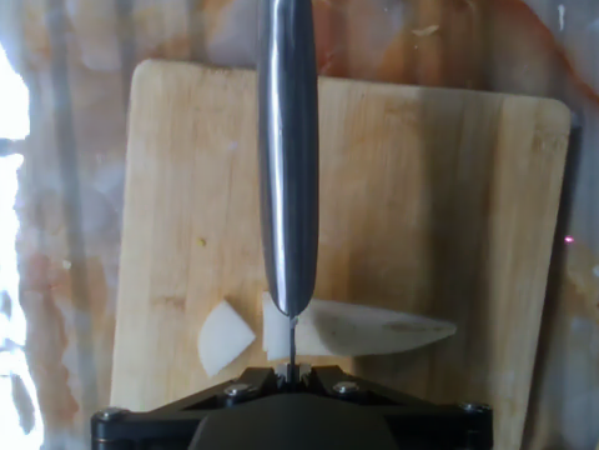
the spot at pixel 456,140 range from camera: 30.1 cm.
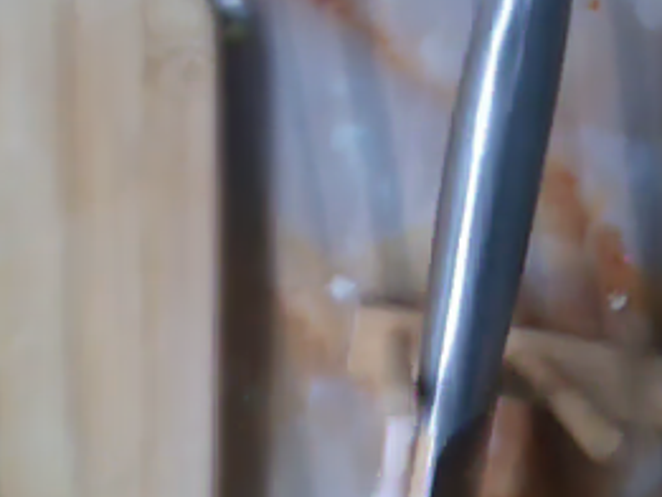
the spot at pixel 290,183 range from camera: 34.8 cm.
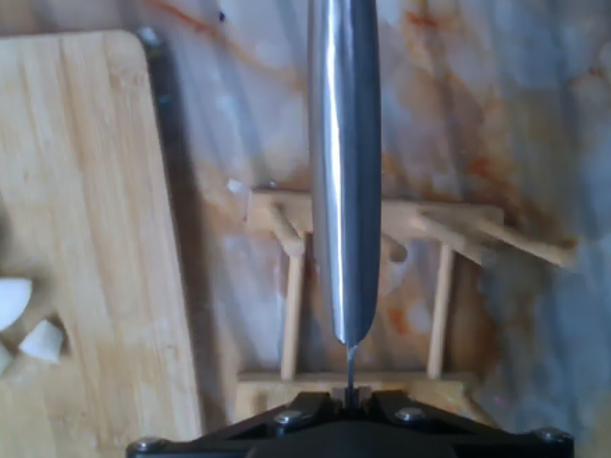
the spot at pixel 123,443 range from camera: 35.8 cm.
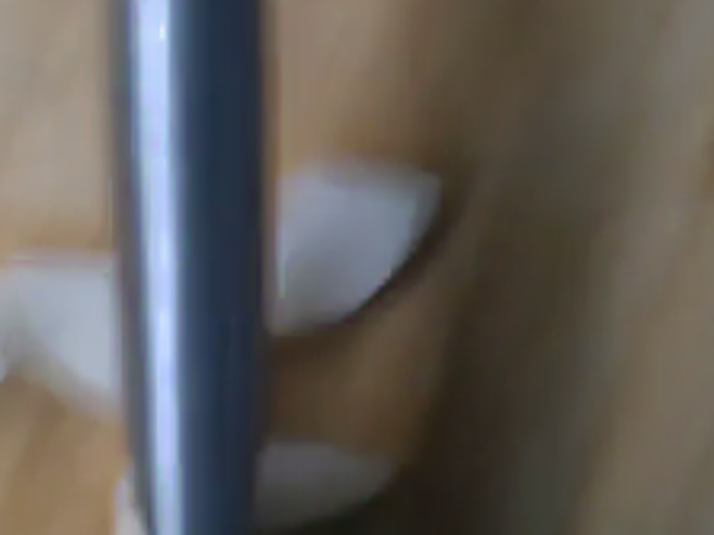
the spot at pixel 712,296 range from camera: 26.9 cm.
